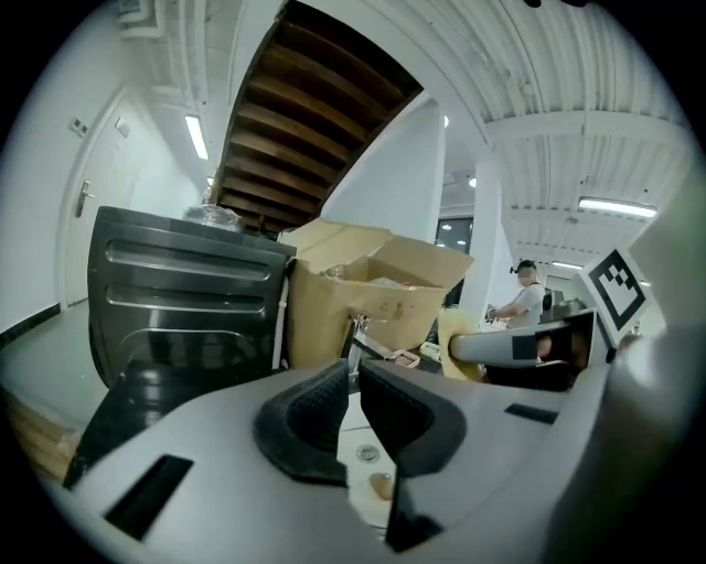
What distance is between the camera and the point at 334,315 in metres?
0.397

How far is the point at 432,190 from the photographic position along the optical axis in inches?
34.99

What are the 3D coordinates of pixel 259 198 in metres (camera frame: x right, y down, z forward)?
(-1.054, -0.919, 1.630)

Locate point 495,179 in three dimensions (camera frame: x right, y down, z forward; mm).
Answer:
(1361, -966, 1150)

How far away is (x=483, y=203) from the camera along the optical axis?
4.094ft

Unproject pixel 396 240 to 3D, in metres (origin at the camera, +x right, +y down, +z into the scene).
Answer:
(0.276, -0.250, 1.024)

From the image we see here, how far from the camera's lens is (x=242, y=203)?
5.192 ft

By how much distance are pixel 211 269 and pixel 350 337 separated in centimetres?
36.4

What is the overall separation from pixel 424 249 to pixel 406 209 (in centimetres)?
35.4

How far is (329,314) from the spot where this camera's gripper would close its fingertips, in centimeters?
29.0

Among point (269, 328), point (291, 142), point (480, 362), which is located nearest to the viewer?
point (480, 362)

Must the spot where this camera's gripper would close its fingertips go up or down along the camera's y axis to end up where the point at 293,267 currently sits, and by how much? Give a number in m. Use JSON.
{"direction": "up", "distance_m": 0.092}

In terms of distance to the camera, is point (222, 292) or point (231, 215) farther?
point (231, 215)

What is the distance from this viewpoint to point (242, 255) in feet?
1.164

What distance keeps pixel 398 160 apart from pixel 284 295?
1321mm

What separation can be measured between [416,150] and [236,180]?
1709 millimetres

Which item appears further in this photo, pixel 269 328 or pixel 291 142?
pixel 291 142

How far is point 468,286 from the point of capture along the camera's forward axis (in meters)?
1.320

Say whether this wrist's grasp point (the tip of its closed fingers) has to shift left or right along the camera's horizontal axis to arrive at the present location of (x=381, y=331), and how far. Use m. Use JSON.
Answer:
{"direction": "right", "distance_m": 0.076}

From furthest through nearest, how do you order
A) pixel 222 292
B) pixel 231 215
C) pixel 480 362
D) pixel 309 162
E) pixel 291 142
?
1. pixel 309 162
2. pixel 291 142
3. pixel 231 215
4. pixel 222 292
5. pixel 480 362

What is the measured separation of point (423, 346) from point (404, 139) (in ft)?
4.986

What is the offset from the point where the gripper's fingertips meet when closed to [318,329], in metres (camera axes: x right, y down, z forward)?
(-0.097, 0.074, 0.298)

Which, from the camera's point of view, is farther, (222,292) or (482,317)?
(482,317)

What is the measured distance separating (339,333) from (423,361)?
1.122ft

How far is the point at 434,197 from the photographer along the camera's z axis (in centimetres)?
88.8

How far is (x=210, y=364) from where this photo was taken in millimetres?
324

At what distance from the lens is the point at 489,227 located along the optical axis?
120.2 cm
